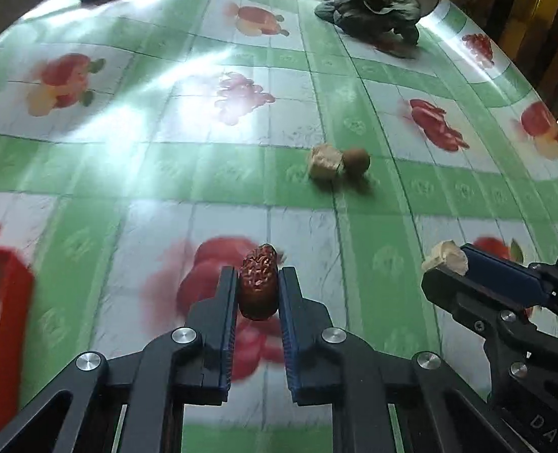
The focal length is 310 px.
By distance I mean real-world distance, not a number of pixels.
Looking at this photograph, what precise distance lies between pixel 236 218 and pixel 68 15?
373mm

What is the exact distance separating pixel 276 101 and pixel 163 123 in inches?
4.24

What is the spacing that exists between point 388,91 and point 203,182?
24.7cm

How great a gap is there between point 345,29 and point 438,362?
487 mm

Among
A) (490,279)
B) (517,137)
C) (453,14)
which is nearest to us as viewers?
(490,279)

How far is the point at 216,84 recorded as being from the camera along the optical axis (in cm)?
28.5

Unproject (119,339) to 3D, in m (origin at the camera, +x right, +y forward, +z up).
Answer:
(-0.085, 0.147, -0.063)

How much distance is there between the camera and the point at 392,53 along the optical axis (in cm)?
39.9

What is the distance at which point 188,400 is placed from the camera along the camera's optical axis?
71 mm

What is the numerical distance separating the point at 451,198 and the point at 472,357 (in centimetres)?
13.5

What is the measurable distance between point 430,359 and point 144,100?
0.30 m

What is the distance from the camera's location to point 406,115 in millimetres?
300

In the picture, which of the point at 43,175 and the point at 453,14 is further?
the point at 453,14

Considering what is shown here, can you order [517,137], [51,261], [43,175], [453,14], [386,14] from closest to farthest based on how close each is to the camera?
[51,261] → [43,175] → [517,137] → [386,14] → [453,14]

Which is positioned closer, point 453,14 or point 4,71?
point 4,71

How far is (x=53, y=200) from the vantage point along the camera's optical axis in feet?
0.62

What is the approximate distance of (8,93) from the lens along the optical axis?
0.21 metres

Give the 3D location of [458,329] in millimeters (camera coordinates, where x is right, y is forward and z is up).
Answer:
(119, 175, -69)

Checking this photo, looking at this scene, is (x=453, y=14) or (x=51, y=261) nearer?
(x=51, y=261)

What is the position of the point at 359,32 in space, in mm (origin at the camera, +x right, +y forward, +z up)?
(132, 410, 299)

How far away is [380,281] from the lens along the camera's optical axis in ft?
0.62

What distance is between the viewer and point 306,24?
414 millimetres

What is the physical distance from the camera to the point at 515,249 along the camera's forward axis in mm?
218
